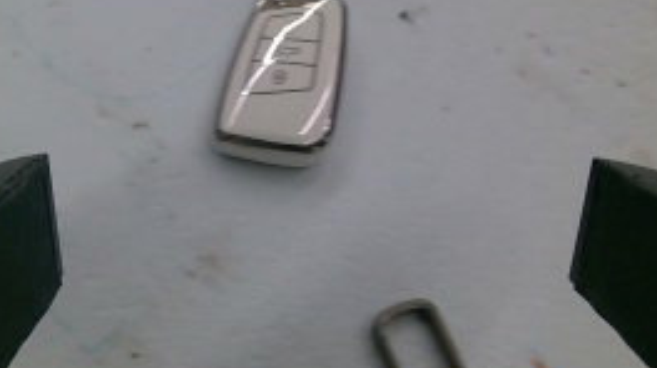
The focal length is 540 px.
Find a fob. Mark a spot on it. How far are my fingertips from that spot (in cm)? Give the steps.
Where the fingertips would meet: pixel (307, 182), depth: about 11.4 cm
Fob: pixel (277, 108), depth: about 17.8 cm
Forward = object depth - fingertip depth = 17.8 - 11.4 = 6.4 cm
Right of the fingertips: about -0.4 cm
Down from the fingertips: about -2.0 cm
Distance = sqrt(forward^2 + right^2 + down^2) = sqrt(6.4^2 + (-0.4)^2 + (-2.0)^2) = 6.7 cm
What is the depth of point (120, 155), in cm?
18.5
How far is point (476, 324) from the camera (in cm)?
16.8
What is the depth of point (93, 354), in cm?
15.7
